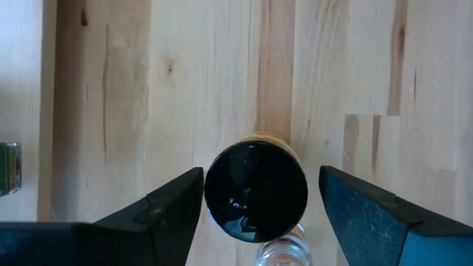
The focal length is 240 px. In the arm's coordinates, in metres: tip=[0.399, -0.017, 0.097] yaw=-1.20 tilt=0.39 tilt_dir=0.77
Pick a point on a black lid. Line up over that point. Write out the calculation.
Black lid: pixel (256, 191)
Where the gripper would land: (260, 175)
Error right in the picture ~ -0.002 m
Error up in the picture ~ -0.008 m
Picture right, in the arm's axes = (cos(yaw), sin(yaw)) = (cos(-1.20), sin(-1.20)) = (0.362, -0.932)
Picture up, in the arm's axes = (-sin(yaw), cos(yaw)) = (0.932, 0.362)
Move = error right * picture right + error up * picture up = -0.002 * (0.362, -0.932) + (-0.008) * (0.932, 0.362) = (-0.008, -0.001) m
Target = tip + move = (0.399, -0.017) + (-0.008, -0.001) = (0.391, -0.018) m
Distance to move = sqrt((-0.008)**2 + (-0.001)**2) = 0.008 m
Lined up already (within 0.02 m)? 0.008 < 0.02, so yes
